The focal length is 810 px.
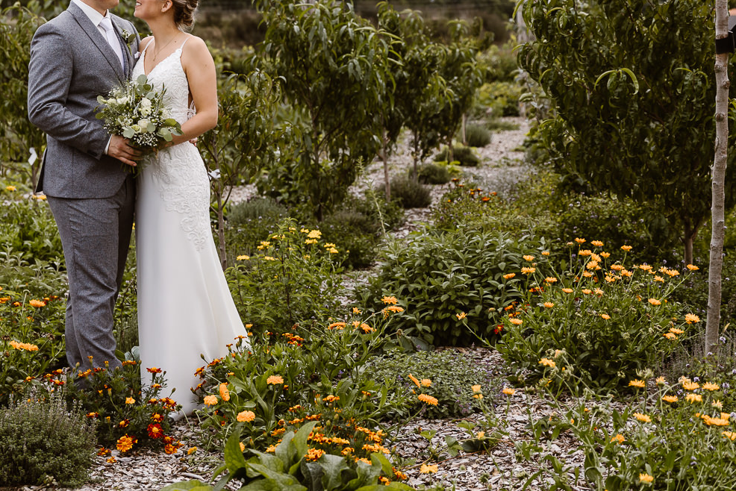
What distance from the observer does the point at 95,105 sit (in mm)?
3780

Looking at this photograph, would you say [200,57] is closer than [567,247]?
Yes

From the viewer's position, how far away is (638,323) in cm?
419

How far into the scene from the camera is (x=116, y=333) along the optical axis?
4604 mm

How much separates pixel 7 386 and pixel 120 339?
31.5 inches

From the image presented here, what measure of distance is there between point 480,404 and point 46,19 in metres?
7.65

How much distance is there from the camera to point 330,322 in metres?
4.23

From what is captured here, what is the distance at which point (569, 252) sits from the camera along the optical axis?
226 inches

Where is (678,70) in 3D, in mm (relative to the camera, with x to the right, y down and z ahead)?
(1981, -1117, 5011)

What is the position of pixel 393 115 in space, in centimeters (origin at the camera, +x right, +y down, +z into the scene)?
(30, -152, 933)

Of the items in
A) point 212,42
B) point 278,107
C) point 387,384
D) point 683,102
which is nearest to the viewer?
point 387,384

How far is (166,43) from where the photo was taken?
4.02m

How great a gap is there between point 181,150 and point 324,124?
3206 mm

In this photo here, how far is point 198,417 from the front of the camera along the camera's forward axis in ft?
12.2

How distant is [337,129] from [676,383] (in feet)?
13.1

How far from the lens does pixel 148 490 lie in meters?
3.18

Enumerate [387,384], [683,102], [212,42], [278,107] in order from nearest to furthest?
1. [387,384]
2. [683,102]
3. [278,107]
4. [212,42]

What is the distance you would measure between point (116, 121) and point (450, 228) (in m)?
3.83

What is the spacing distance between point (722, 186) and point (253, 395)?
255 cm

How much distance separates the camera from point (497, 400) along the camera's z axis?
13.2ft

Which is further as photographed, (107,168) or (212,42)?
(212,42)

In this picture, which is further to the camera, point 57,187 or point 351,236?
point 351,236

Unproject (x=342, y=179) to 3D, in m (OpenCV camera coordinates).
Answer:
(-0.24, -0.63, 7.62)
